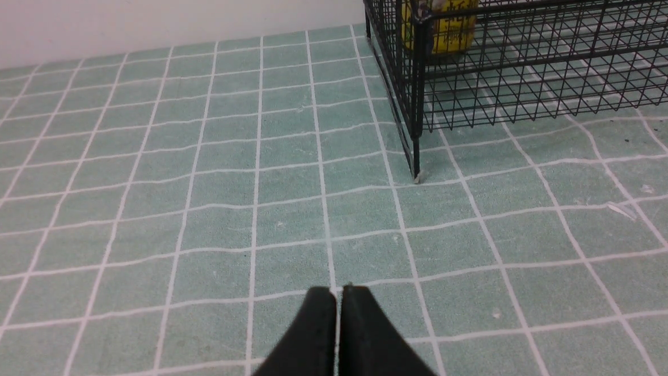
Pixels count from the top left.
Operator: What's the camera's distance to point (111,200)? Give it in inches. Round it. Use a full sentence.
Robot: Point (111,200) has a depth from the camera of 14 in.
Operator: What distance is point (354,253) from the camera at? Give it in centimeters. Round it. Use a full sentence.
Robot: The estimated depth of point (354,253) from the camera is 31 cm.
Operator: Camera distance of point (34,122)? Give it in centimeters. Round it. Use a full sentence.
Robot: Point (34,122) is at a depth of 45 cm.
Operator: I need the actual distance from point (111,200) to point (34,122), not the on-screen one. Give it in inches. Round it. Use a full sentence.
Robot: In the real scene, point (111,200) and point (34,122) are separated by 6 in, point to point.
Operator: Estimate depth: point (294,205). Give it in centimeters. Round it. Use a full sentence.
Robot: Point (294,205) lies at roughly 34 cm from the camera.
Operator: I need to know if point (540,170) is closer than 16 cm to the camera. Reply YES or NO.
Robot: NO
